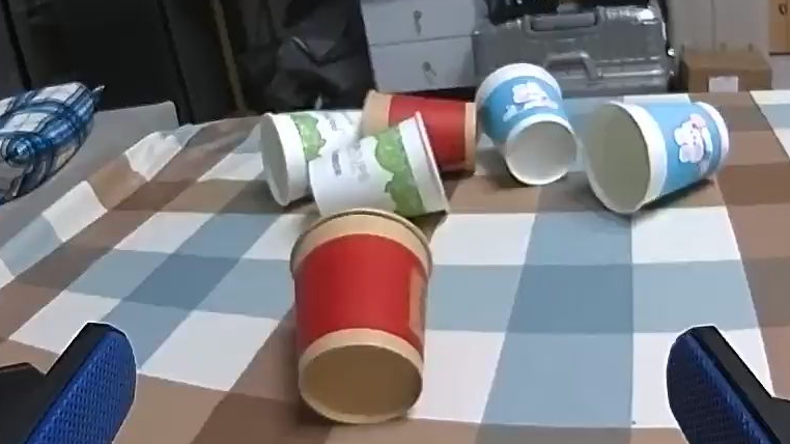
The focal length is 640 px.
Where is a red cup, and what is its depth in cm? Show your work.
Position in the image: (360, 265)
Opposite edges: (296, 320), (424, 313)
Apparent size = √((424 - 296)² + (320 - 313)²) = 128 px
True size ≈ 5.6 cm
Distance from the camera = focal length · true size / apparent size = 640 · 5.6 / 128 = 28.0 cm
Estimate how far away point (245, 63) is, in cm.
218.0
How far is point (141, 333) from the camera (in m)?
0.35
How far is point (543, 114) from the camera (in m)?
0.44
